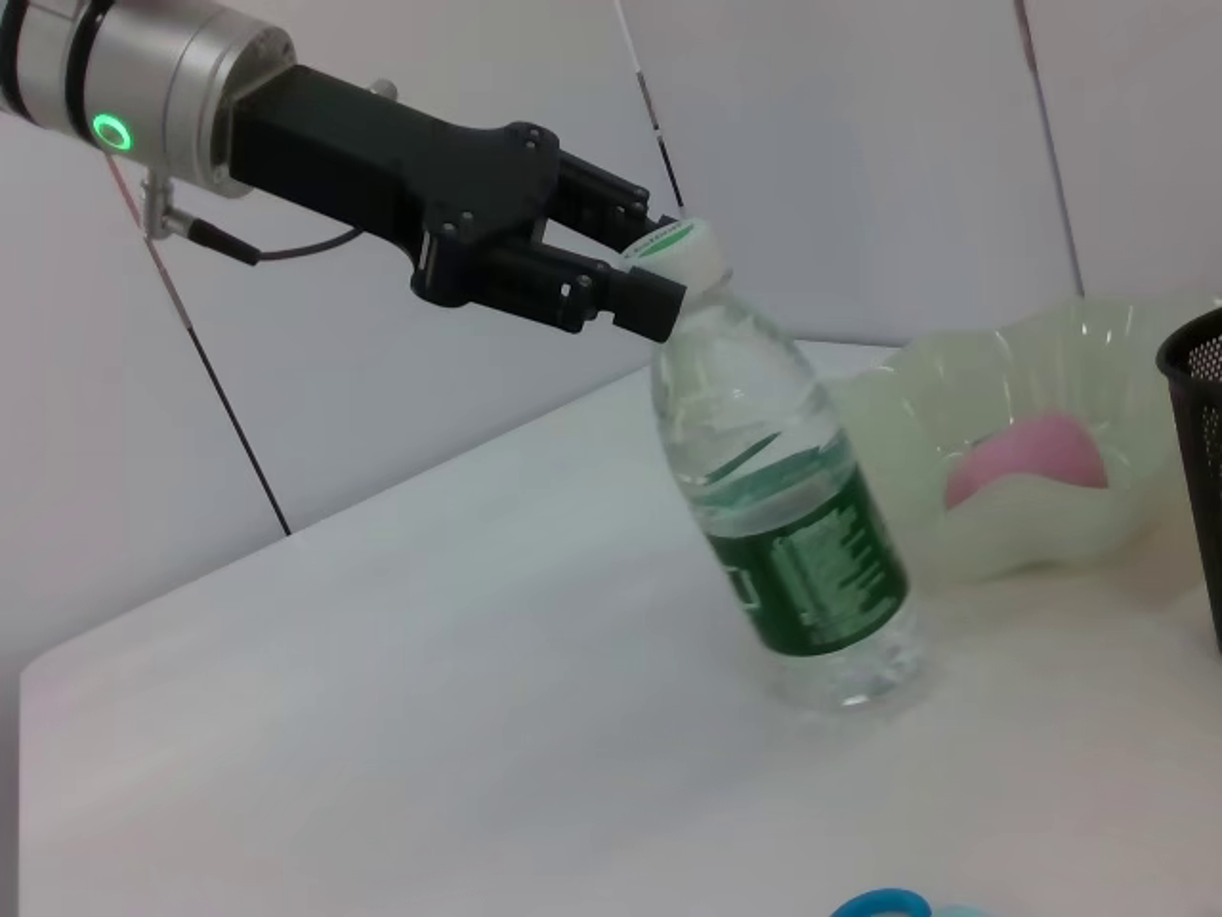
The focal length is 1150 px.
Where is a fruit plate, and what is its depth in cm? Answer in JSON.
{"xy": [948, 392], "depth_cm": 58.7}
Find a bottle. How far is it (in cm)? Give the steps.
Location: (760, 459)
Edge pixels: (654, 234), (877, 697)
Size in pixels = sqrt((877 - 654)**2 + (697 - 234)**2) = 514 px
Real size ~ 18.2 cm
Depth = focal length * real size / size in pixels = 1150 * 18.2 / 514 = 40.7 cm
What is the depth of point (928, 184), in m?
0.712
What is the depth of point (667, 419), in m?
0.390
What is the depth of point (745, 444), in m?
0.382
